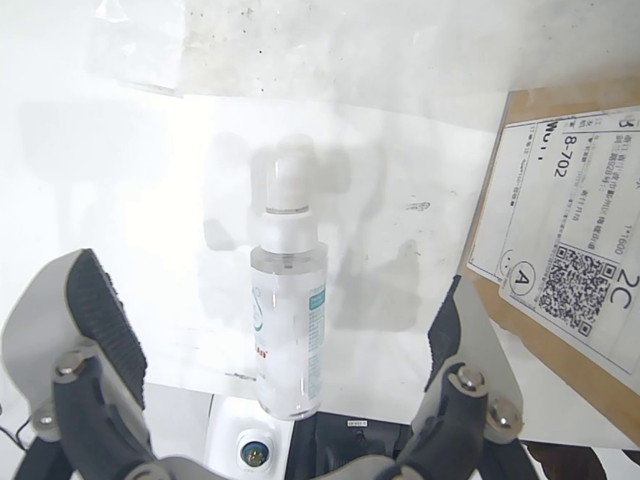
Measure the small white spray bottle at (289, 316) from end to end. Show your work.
Actual size ~ 15.1 cm
Opposite edges: (289, 146), (289, 419)
Size in the image = 419 - 146 = 273 px
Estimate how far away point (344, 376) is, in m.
0.226
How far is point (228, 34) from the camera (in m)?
0.159
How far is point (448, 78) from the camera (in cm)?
16.6
